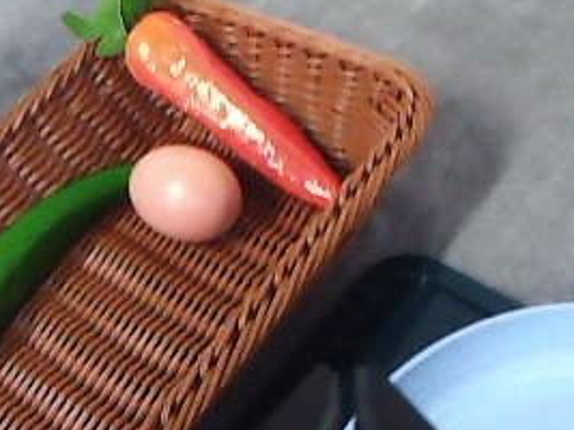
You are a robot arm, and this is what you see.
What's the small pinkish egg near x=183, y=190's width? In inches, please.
2.1 in

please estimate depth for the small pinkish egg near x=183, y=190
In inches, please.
17.1 in

